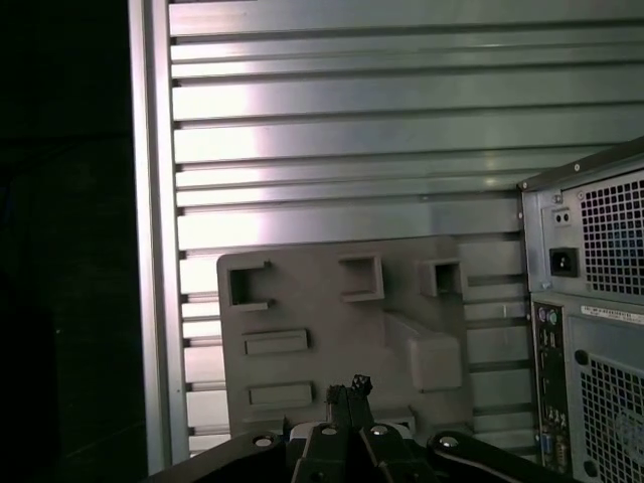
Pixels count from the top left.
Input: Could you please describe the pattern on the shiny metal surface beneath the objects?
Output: Parallel horizontal ribs and grooves
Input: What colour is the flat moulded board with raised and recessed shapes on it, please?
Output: Grey
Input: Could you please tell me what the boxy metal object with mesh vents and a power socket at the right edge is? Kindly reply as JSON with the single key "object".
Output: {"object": "desktop computer case"}
Input: camera to the point at (x=124, y=400) longer than camera to the spot seen at (x=322, y=312)? Answer yes or no.
Output: yes
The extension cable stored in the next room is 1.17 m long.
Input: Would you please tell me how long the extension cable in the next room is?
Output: The extension cable is 1.17 m long.
Input: Has the point at (x=414, y=214) got more than 16cm of space between it and the camera? Answer yes or no.
Output: yes
